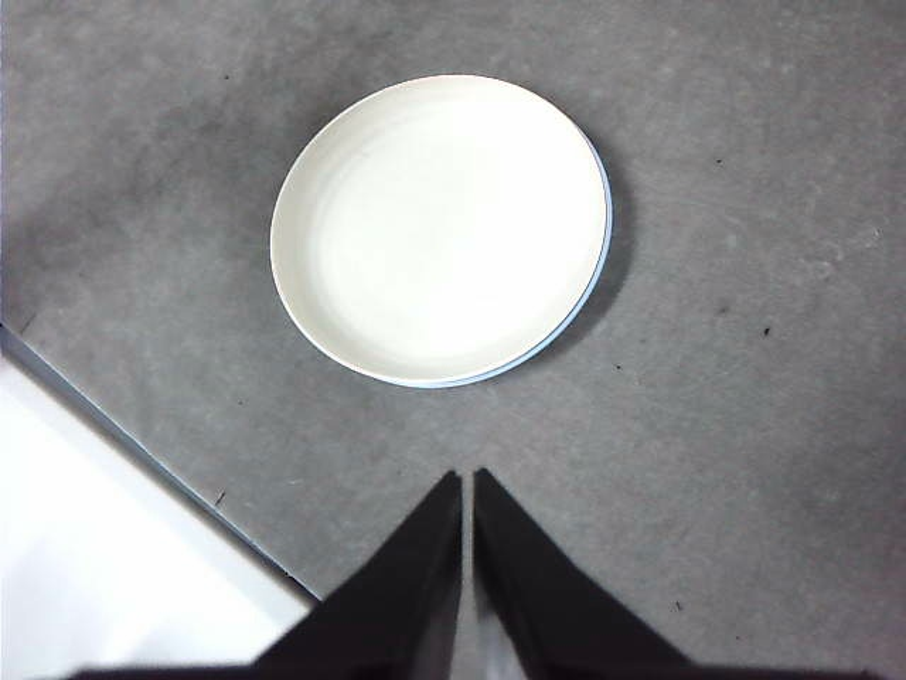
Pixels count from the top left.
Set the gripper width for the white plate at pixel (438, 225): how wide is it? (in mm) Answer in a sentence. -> I'd put it at 212 millimetres.
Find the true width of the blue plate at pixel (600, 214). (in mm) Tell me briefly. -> Looks like 212 millimetres.
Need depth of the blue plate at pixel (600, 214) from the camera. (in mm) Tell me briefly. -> Around 365 millimetres.
